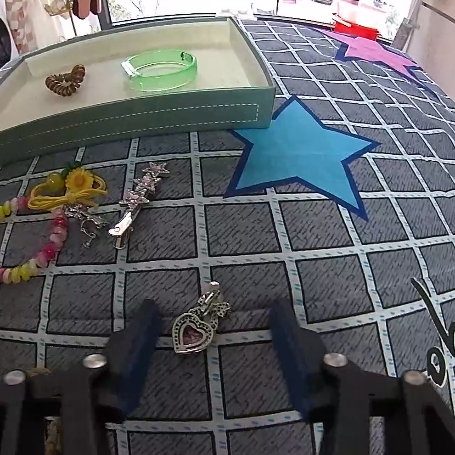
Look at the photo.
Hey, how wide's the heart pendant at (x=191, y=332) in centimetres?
approximately 1.8 cm
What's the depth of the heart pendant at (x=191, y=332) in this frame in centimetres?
approximately 12.0 cm
